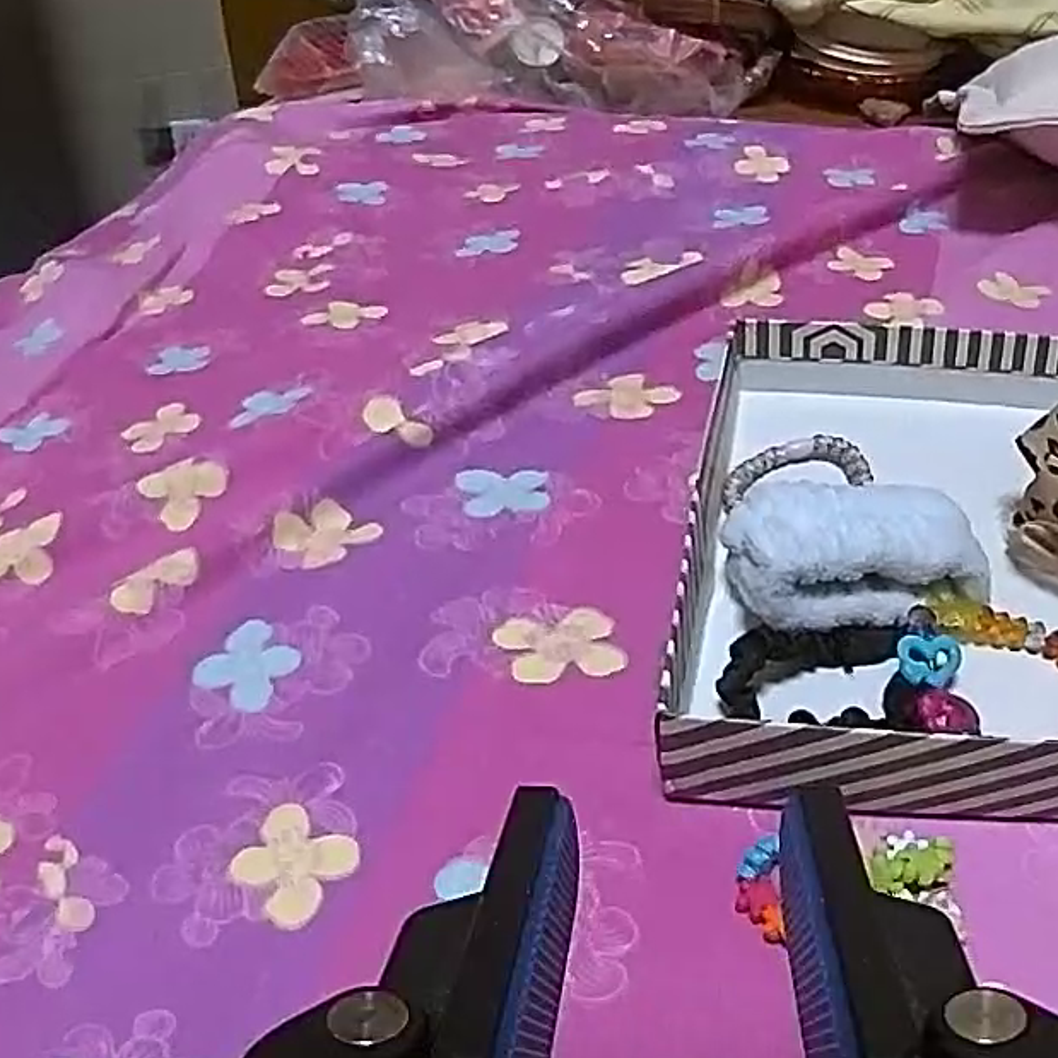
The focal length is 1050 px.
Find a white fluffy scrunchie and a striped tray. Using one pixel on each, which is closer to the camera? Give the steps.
White fluffy scrunchie: at (811, 552), depth ≈ 31.7 cm
Striped tray: at (715, 761), depth ≈ 28.2 cm
Compare the depths: 28.2 < 31.7
Answer: striped tray
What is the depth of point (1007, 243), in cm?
59.4
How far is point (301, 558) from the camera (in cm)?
38.3
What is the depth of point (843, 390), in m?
0.46
